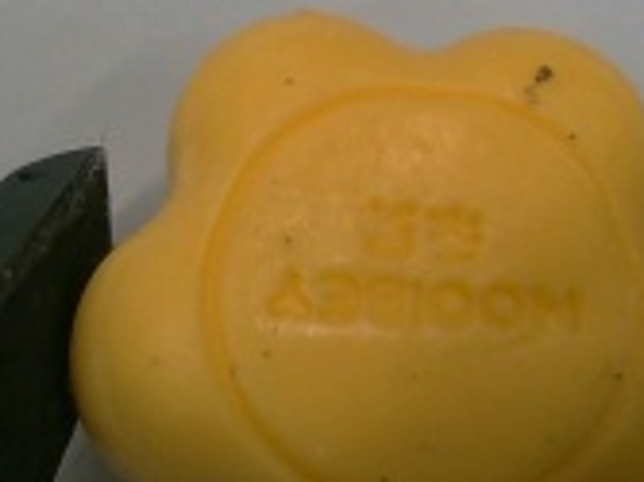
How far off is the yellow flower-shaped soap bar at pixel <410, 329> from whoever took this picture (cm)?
That's 6.9 cm.
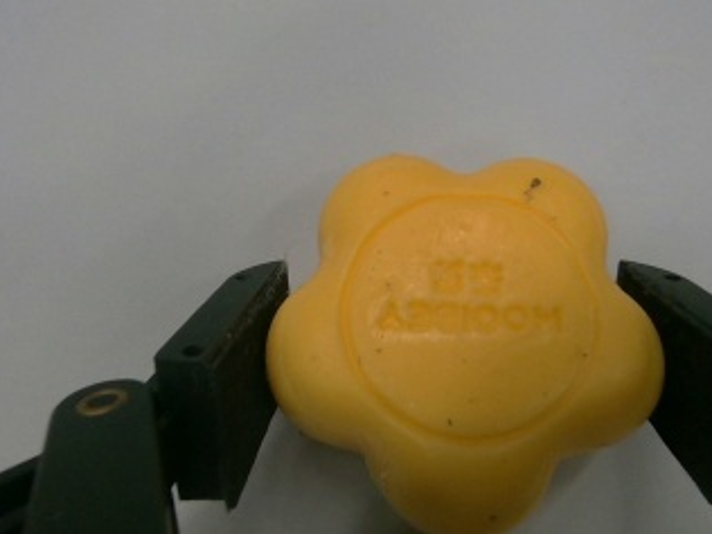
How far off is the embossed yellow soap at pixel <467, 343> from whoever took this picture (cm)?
That's 6.2 cm.
